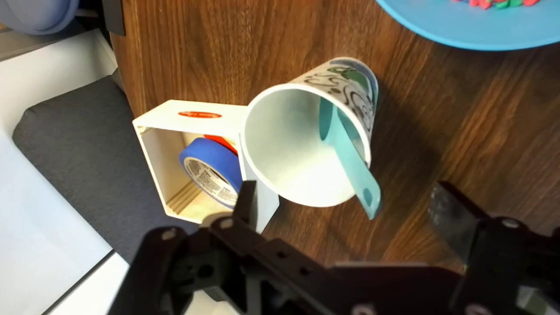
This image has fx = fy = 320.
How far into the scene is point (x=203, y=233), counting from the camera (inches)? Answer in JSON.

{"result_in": 4.6}

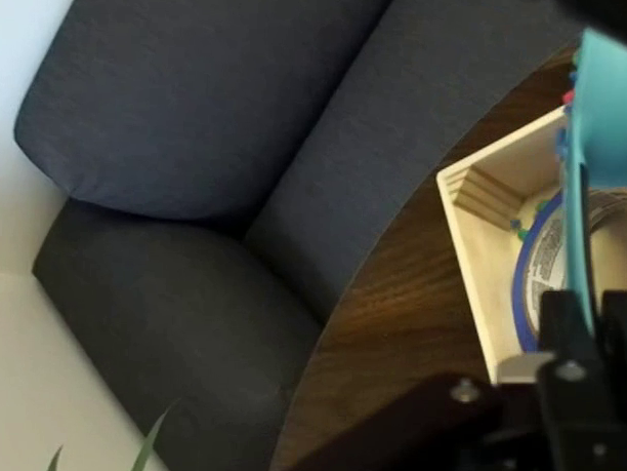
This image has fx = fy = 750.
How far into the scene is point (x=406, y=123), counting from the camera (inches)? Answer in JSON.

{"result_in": 49.6}

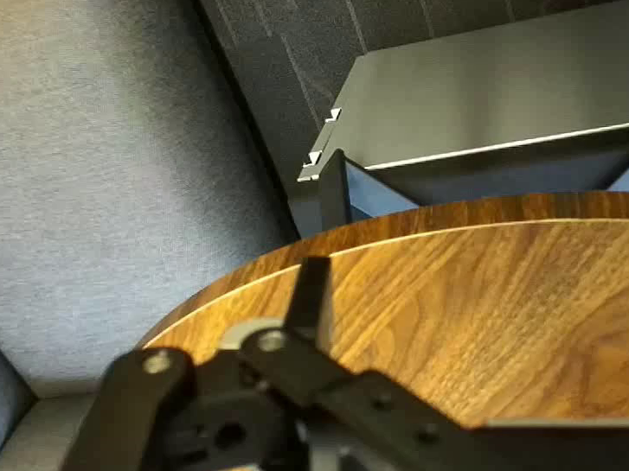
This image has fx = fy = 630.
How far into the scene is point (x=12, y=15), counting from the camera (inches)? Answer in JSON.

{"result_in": 39.4}

